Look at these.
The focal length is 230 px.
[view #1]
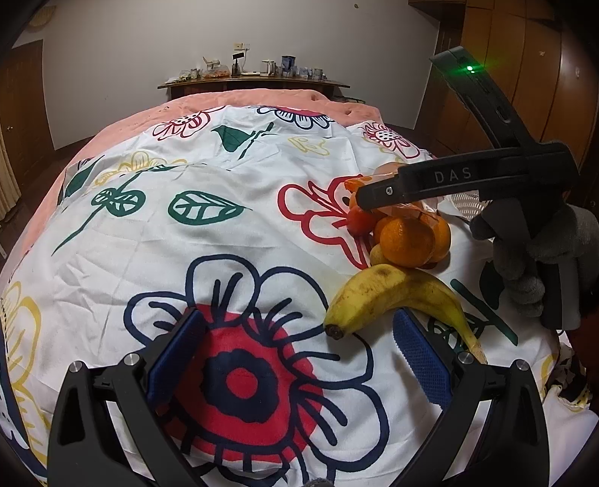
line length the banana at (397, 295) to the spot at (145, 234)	16.8 cm
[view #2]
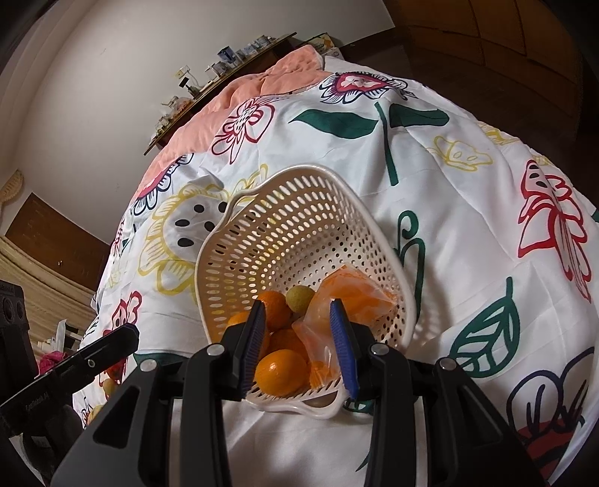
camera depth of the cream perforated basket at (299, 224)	22.0 cm
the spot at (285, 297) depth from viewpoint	21.0 cm
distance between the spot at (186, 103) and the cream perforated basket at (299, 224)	265.0 cm
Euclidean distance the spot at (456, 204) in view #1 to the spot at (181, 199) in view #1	40.9 cm
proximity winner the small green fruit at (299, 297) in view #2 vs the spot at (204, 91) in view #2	The small green fruit at (299, 297) in view #2
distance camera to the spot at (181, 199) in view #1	15.6 cm
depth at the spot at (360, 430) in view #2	12.0 cm
